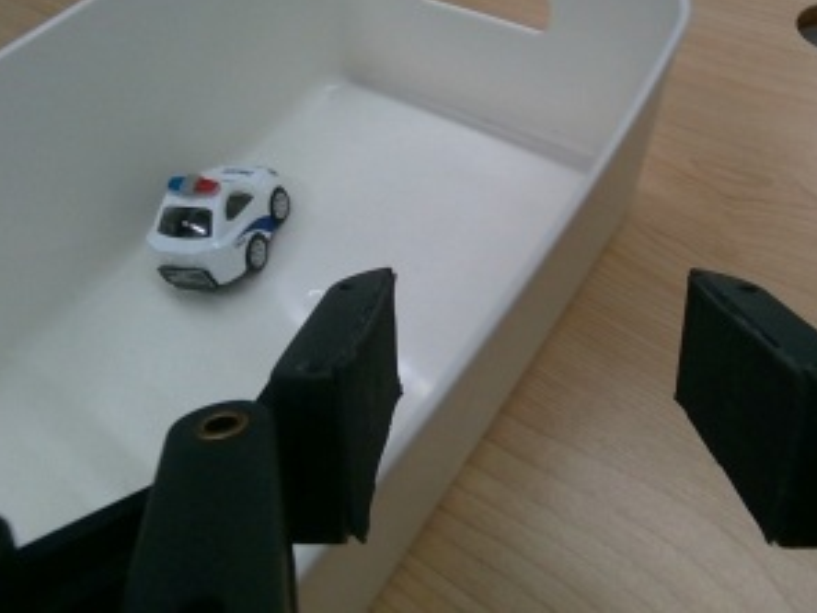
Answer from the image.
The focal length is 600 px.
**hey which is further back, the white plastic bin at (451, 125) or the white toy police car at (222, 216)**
The white plastic bin.

